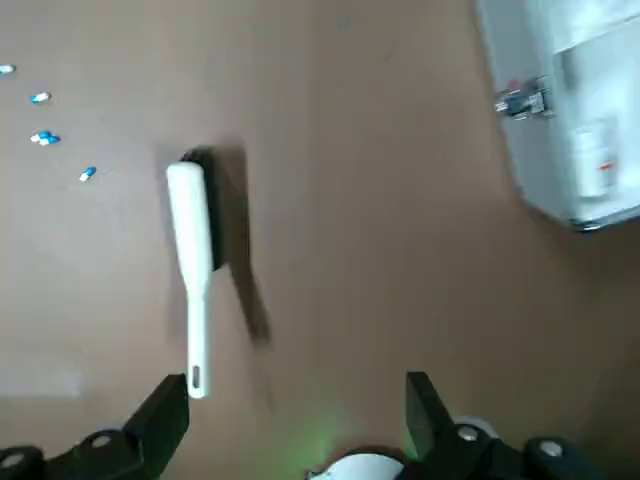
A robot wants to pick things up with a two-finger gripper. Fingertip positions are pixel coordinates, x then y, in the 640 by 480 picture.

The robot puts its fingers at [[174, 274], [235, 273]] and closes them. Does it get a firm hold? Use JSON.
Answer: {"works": true}

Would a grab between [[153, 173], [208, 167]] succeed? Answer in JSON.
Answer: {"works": false, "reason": "off_balance"}

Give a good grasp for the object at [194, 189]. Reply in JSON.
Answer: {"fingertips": [[175, 273], [233, 269]]}

